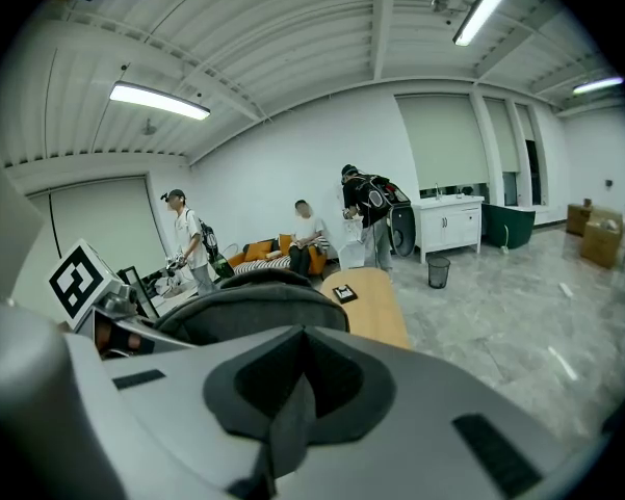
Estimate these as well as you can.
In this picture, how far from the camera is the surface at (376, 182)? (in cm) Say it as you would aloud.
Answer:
One hundred twenty-five centimetres.
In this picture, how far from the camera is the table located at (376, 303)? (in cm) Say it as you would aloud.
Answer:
Seventy-nine centimetres.
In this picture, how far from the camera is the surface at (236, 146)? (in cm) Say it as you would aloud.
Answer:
Two hundred twenty-four centimetres.
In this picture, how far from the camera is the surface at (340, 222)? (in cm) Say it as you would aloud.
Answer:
Two hundred twenty-nine centimetres.
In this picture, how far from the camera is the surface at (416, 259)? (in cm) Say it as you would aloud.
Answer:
One hundred ninety-four centimetres.
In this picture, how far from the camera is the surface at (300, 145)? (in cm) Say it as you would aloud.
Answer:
Two hundred seven centimetres.
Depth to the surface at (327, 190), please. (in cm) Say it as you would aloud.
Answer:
Two hundred twenty centimetres.
